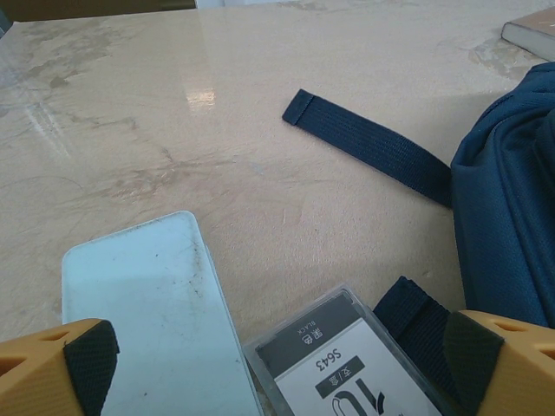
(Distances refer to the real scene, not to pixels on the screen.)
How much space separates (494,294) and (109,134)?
0.820 feet

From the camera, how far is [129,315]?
135 millimetres

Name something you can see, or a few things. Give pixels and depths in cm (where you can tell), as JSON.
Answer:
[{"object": "pale glassy slab", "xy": [143, 311], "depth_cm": 13.6}, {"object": "clear case", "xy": [338, 364]}]

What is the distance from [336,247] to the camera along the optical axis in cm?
18.0

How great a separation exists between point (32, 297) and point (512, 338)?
0.656ft

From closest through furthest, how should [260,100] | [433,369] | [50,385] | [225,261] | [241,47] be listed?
[50,385], [433,369], [225,261], [260,100], [241,47]

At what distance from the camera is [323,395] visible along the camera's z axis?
131 mm

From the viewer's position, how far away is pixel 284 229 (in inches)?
7.39

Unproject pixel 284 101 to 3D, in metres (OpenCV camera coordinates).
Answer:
(0.008, -0.080, 0.260)

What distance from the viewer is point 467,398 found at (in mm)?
84

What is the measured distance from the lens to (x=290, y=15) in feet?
1.16

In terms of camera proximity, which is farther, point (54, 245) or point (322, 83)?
point (322, 83)

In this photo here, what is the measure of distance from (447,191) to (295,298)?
106 millimetres

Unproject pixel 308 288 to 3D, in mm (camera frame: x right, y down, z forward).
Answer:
(17, 40, 166)

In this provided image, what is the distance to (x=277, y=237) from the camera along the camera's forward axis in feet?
0.61

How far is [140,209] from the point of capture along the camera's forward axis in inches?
7.93

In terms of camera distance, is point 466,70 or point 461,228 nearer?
point 461,228

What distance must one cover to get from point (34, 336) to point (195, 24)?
13.78 inches
